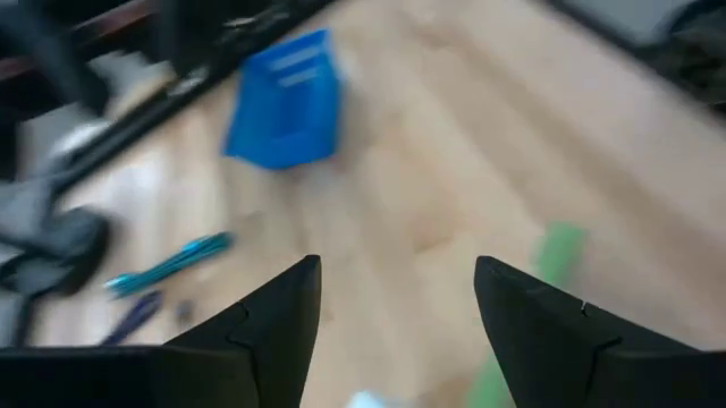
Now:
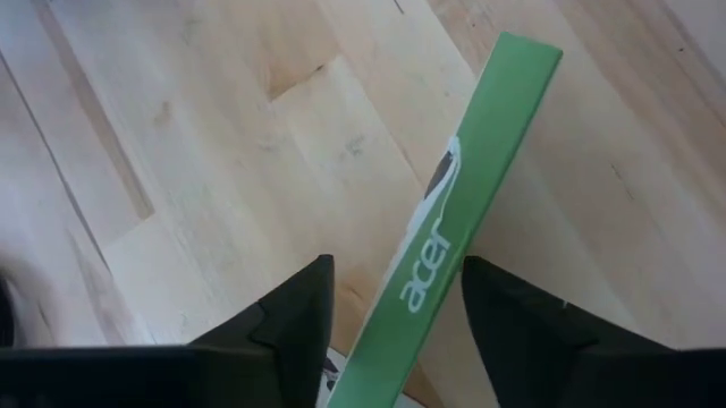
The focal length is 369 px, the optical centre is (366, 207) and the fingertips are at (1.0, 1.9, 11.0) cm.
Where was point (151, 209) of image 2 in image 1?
[332, 317]
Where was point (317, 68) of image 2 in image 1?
[449, 238]
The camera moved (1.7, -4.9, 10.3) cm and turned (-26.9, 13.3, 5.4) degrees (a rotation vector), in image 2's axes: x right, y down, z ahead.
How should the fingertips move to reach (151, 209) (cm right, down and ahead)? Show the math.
Match in image 1: (332, 317)
Lens distortion: small
Corrected for the turn = (332, 317) rotated by (26.9, -13.3, -5.4) degrees = (246, 147)
Shift in x = 246 − 151 = 95 px
Pixels from centre = 246 − 366 = -120 px
Depth = (focal length × move right − pixels from centre × move ahead) ÷ shift = (369 × 1.7 − (-120) × 10.3) ÷ 95 = (627.3 − (-1236)) ÷ 95 = 1863.3 ÷ 95 = 19.6 cm
Right of the camera = (x − centre x) × depth ÷ focal length = (151 − 366) × 19.6 ÷ 369 = -11.4 cm
Down from the camera = (y − centre y) × depth ÷ focal length = (209 − 207) × 19.6 ÷ 369 = 0.1 cm
From the fingertips = (right, down, depth) − fingertips = (-11.4, 0.1, 19.6) − (1.0, 1.9, 11.0) = (-12.4, -1.8, 8.6) cm
Would the fingertips close on that exact spot? no
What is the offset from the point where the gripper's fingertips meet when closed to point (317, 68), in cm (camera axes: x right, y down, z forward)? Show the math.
Match in image 1: (449, 238)
Lens distortion: small
Corrected for the turn = (449, 238) rotated by (26.9, -13.3, -5.4) degrees = (358, 54)
Shift in x = 358 − 317 = 41 px
Pixels from centre = 358 − 366 = -8 px
Depth = (focal length × move right − pixels from centre × move ahead) ÷ shift = (369 × 1.7 − (-8) × 10.3) ÷ 41 = (627.3 − (-82.4)) ÷ 41 = 709.7 ÷ 41 = 17.3 cm
Right of the camera = (x − centre x) × depth ÷ focal length = (317 − 366) × 17.3 ÷ 369 = -2.3 cm
Down from the camera = (y − centre y) × depth ÷ focal length = (68 − 207) × 17.3 ÷ 369 = -6.5 cm
From the fingertips = (right, down, depth) − fingertips = (-2.3, -6.5, 17.3) − (1.0, 1.9, 11.0) = (-3.3, -8.4, 6.3) cm
Would the fingertips close on that exact spot? no
